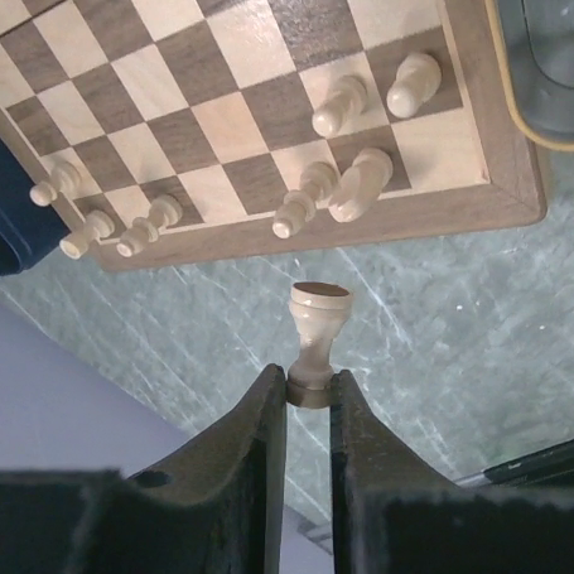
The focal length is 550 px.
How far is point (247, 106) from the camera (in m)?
0.24
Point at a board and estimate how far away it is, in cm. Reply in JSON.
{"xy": [162, 93], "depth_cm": 25.2}
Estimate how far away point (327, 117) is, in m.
0.20
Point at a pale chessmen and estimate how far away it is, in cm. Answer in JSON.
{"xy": [321, 302], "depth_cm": 13.3}
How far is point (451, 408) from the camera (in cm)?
36.3
